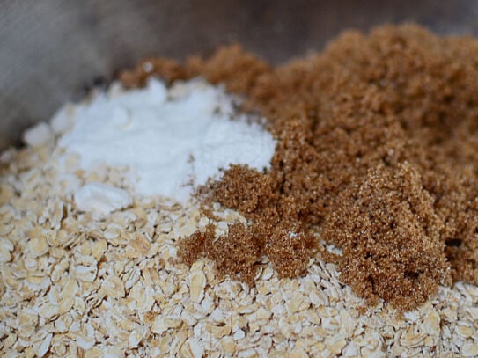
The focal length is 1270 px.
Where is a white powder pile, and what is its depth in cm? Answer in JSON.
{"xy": [158, 140], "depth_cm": 39.6}
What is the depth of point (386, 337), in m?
0.357
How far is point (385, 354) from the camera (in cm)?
35.3
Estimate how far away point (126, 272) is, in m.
0.366
